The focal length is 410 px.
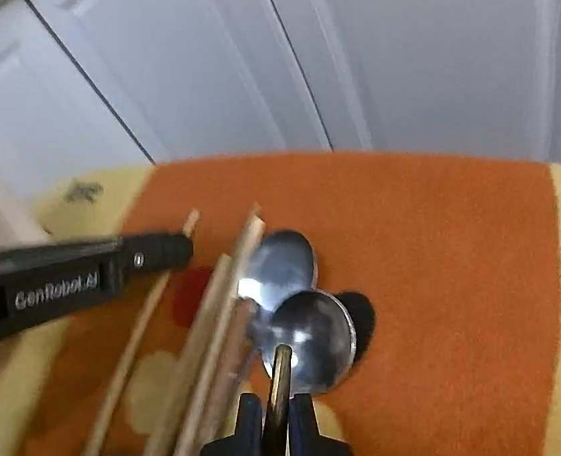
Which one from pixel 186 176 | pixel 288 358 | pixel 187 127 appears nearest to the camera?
pixel 288 358

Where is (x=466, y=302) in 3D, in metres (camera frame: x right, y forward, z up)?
(0.075, 0.153, -0.027)

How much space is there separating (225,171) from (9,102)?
61.5 centimetres

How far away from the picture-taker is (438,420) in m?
0.128

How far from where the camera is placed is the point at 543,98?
46.9 cm

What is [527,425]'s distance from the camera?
0.374ft

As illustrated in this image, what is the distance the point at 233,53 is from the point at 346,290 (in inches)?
21.74

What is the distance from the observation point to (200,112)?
2.526 feet

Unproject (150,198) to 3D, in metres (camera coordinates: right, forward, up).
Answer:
(-0.090, 0.279, 0.023)

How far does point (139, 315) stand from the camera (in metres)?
0.213

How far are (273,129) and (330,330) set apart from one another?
632 mm

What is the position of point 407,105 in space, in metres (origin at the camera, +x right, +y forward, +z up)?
(0.189, 0.589, 0.190)

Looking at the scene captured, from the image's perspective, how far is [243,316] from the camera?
179 millimetres

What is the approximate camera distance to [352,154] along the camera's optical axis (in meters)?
0.232

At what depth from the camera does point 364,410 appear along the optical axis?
140mm

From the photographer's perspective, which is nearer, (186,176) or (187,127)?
(186,176)

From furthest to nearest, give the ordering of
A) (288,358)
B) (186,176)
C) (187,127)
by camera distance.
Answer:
1. (187,127)
2. (186,176)
3. (288,358)

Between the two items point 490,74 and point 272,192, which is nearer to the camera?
point 272,192

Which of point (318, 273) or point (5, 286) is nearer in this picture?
point (5, 286)

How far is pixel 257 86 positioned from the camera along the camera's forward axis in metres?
0.670

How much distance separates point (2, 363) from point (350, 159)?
0.271m

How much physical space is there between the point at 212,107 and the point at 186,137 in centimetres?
12.8
